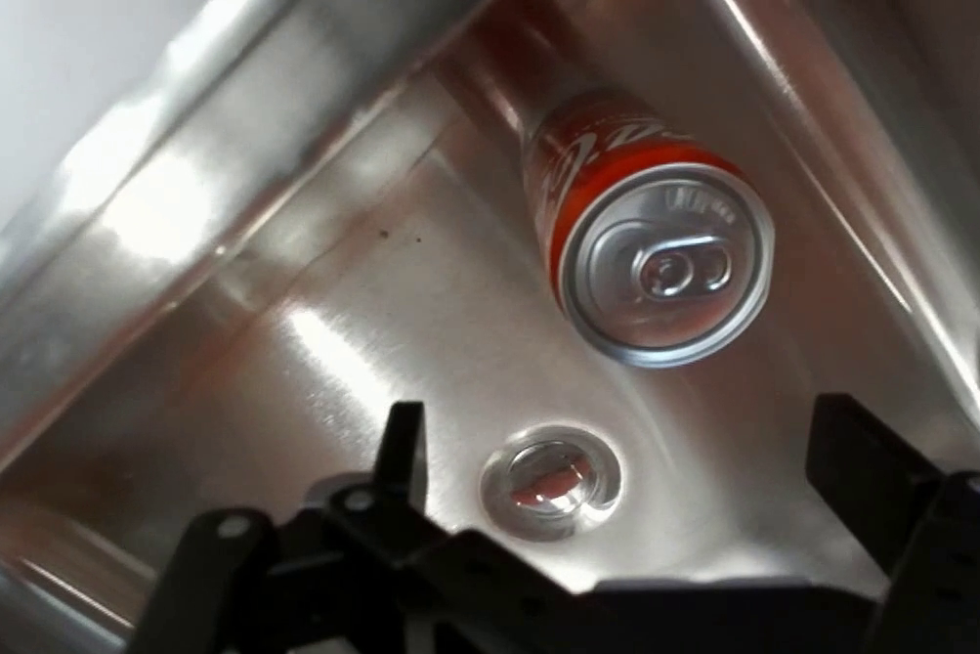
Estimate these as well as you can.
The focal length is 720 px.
So how far away from us is the can @ [653, 221] in this picture? No need to be exact. Spell it out. Answer: seventeen centimetres
What's the minimum gripper opening that fits around the round drain @ [552, 475]? No need to be exact. Spell it out. Answer: seven centimetres
